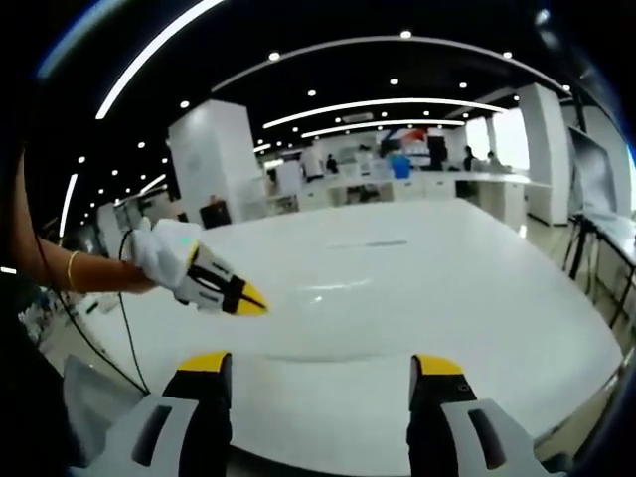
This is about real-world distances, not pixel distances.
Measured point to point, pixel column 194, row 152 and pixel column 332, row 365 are two thousand nine hundred one millimetres apart.
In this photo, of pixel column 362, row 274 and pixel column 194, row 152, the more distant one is pixel column 194, row 152.
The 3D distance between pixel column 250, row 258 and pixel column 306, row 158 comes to three thousand three hundred forty-two millimetres.
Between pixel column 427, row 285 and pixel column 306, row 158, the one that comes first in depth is pixel column 427, row 285.
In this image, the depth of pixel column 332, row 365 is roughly two hundred seventy millimetres.
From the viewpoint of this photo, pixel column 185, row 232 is one hundred ninety-six millimetres away.
